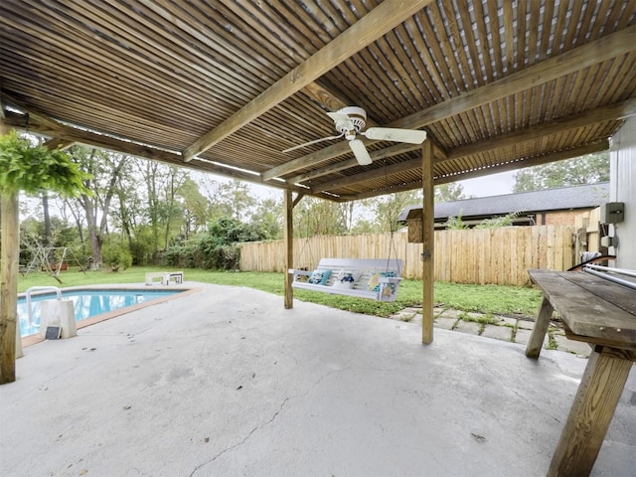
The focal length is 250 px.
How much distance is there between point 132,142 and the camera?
313 centimetres

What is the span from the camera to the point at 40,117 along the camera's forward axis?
7.75 ft

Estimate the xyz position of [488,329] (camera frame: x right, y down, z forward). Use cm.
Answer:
(226, 121, 325)

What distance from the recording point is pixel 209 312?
14.0 feet

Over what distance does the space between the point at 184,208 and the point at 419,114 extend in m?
17.5

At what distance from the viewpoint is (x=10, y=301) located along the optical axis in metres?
2.17

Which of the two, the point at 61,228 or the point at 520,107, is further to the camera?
the point at 61,228

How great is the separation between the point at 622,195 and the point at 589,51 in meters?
2.05

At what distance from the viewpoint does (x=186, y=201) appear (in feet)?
55.3

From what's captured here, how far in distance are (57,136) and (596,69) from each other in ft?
16.1

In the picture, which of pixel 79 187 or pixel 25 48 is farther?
pixel 79 187

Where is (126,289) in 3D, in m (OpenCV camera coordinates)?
(-5.40, 1.44, 6.92)

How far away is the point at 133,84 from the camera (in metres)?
2.07

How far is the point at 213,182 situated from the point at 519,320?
706 inches

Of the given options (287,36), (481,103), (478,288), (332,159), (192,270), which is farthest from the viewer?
(192,270)

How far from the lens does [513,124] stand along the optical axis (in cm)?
275

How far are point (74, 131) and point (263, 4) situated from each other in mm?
2586

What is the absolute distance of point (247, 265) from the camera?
1083cm

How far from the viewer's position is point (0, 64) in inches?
70.5

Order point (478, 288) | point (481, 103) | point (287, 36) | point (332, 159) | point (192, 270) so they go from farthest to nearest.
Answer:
point (192, 270) → point (478, 288) → point (332, 159) → point (481, 103) → point (287, 36)

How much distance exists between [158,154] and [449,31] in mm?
3488

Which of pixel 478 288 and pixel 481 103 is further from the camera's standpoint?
pixel 478 288

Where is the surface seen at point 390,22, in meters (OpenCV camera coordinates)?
(0.40, -1.20, 1.36)
